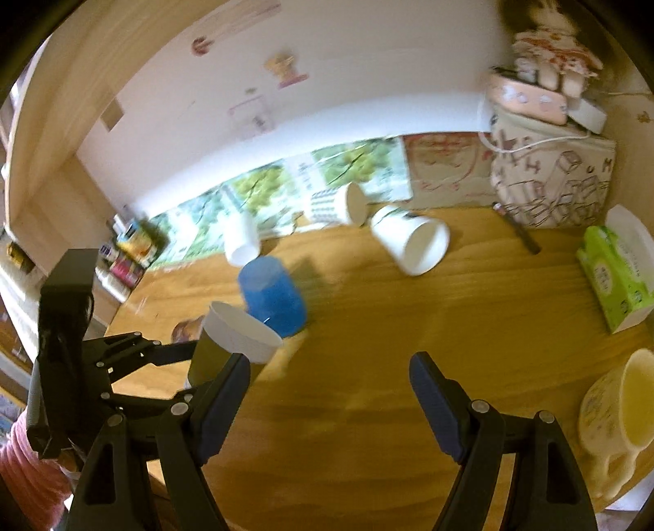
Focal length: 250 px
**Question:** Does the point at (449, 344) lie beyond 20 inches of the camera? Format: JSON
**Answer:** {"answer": false}

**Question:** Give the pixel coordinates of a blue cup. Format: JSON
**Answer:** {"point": [272, 296]}

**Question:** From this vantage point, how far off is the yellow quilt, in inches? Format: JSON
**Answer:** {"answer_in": null}

